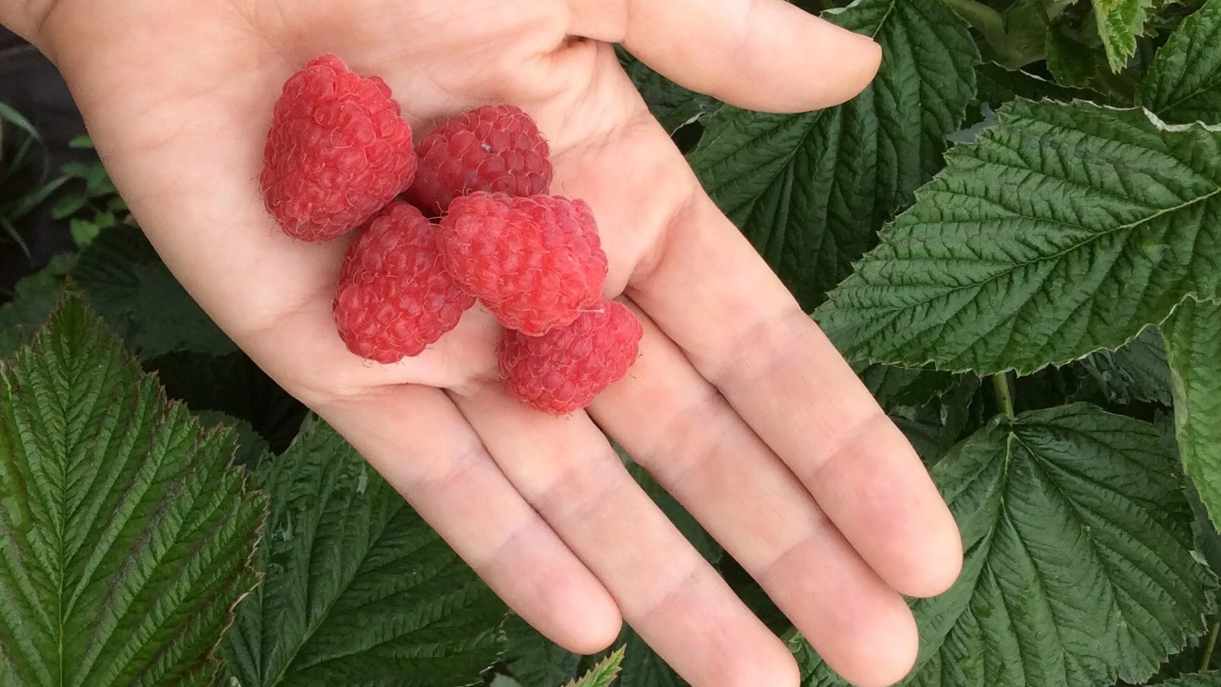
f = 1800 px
the red raspberry at (333, 152) physical width (mm): 28
true distance the light green young leaf at (62, 564) to the red raspberry at (333, 152) (mm): 87
